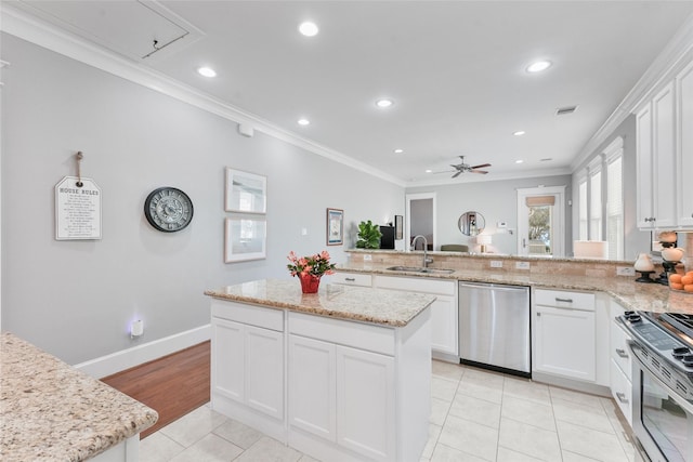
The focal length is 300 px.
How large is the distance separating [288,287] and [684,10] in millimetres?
3217

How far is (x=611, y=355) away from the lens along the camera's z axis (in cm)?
224

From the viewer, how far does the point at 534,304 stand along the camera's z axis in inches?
102

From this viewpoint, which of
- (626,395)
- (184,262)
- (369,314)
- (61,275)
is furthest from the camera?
(184,262)

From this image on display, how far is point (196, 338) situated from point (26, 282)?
1538 millimetres

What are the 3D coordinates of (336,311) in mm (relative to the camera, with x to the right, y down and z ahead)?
(-55, 432, 1628)

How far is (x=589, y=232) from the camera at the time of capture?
17.0 feet

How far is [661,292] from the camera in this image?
2160mm

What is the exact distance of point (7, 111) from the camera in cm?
209

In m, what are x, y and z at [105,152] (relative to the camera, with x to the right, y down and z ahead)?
(-2.06, -0.67, 2.58)

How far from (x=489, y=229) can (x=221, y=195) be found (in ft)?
21.7

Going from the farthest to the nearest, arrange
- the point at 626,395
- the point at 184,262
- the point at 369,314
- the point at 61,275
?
the point at 184,262 → the point at 61,275 → the point at 626,395 → the point at 369,314

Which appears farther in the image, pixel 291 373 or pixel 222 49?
pixel 222 49

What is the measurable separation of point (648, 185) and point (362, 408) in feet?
8.83

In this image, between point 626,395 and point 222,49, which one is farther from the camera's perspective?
point 222,49

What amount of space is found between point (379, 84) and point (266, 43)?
1.14 meters

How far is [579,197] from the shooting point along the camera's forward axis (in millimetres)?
6000

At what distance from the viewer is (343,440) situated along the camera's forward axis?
1641mm

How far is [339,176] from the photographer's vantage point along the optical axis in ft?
18.8

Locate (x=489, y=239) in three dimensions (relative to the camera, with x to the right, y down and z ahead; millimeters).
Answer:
(3522, 213, 7418)

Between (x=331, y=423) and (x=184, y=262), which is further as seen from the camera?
(x=184, y=262)

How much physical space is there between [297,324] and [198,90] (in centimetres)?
277

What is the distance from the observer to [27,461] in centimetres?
55
